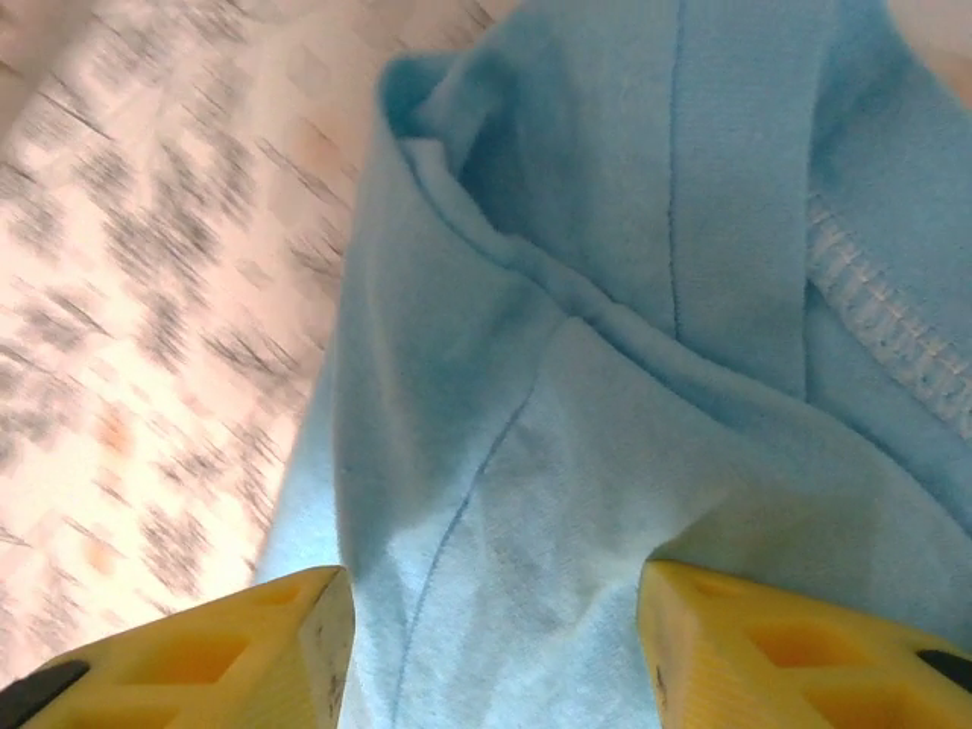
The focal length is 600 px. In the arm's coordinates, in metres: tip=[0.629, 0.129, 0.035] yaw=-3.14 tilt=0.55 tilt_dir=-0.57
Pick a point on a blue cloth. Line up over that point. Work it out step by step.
Blue cloth: at (656, 296)
Spot straight below the gripper: (508, 578)
Gap right in the picture ≈ 0.021 m
Gap up in the picture ≈ 0.046 m
Picture right, in the arm's axes = (cos(yaw), sin(yaw)) = (cos(-3.14), sin(-3.14)) = (-1.000, -0.002)
Picture up, in the arm's axes = (-sin(yaw), cos(yaw)) = (0.002, -1.000)
Move = gap right × picture right + gap up × picture up = 0.021 × (-1.000, -0.002) + 0.046 × (0.002, -1.000) = (-0.021, -0.046) m
Goal = tip + move = (0.629, 0.129) + (-0.021, -0.046) = (0.608, 0.083) m
Distance to move = √((-0.021)² + (-0.046)²) = 0.051 m
Lined up to begin with (within 0.02 m)? 0.051 ≥ 0.02, so no
